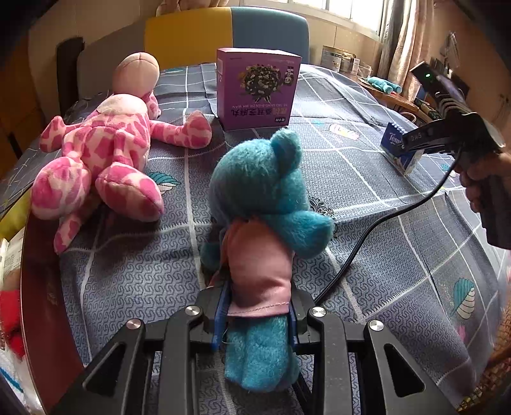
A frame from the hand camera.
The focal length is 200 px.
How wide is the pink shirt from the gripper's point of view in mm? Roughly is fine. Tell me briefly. About 32 mm across.
